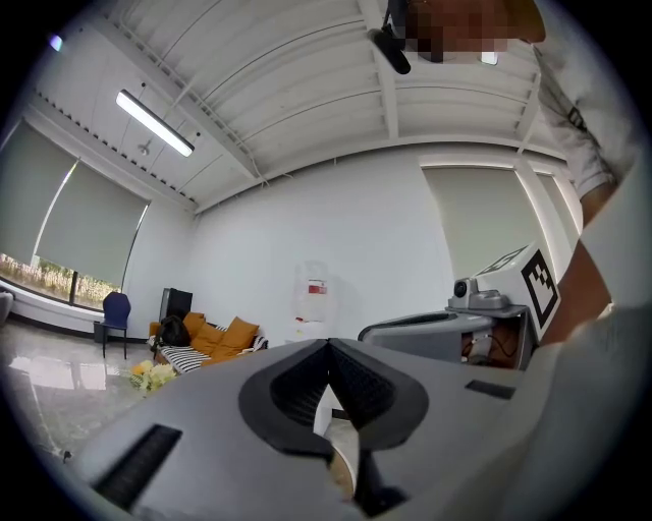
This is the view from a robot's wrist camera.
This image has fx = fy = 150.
How far away from the viewer does the point at (337, 257) sit?
(A) 1.42m (B) 0.67m
=> (A) 1.42m
Estimate depth: the point at (437, 140).
(A) 2.71m (B) 1.32m
=> (B) 1.32m
Can you estimate how far the point at (408, 167) is from the point at (337, 257)?
(A) 1.32m (B) 0.31m (C) 0.64m (D) 2.72m
=> (A) 1.32m
